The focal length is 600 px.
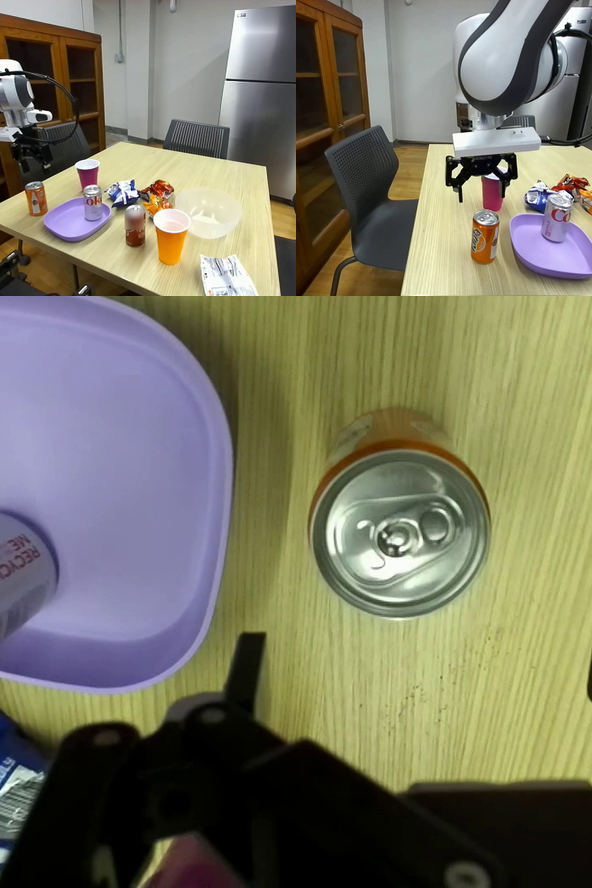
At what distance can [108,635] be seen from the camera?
0.323 meters

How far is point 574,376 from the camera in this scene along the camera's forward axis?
25.2cm

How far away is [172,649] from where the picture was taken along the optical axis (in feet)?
1.001

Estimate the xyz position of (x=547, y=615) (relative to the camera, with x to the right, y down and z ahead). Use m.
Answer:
(0.125, 0.012, 0.294)

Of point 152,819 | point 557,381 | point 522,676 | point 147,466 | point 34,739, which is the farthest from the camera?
point 34,739

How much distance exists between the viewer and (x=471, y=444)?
267 millimetres

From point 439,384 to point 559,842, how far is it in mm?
219

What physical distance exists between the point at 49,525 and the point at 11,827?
162 millimetres

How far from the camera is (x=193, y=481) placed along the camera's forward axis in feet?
0.939

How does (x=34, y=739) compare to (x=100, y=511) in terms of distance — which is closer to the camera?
(x=100, y=511)

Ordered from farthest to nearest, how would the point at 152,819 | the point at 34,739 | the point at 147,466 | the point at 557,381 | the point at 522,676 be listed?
the point at 34,739 → the point at 522,676 → the point at 147,466 → the point at 557,381 → the point at 152,819

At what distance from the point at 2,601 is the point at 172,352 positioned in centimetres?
12.9

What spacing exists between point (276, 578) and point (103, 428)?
10.8 centimetres

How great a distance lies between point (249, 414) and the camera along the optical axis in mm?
274

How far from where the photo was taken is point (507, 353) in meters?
0.251

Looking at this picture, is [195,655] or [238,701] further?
[195,655]

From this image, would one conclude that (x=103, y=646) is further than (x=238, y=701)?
Yes

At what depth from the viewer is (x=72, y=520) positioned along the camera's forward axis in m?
0.300

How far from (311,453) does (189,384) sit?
62 mm

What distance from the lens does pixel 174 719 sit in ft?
0.381

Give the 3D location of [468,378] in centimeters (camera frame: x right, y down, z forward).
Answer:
(7.5, -9.3, 25.7)

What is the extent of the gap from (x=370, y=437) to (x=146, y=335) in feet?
0.392

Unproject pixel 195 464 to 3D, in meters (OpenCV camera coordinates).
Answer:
(-0.047, -0.060, 0.283)
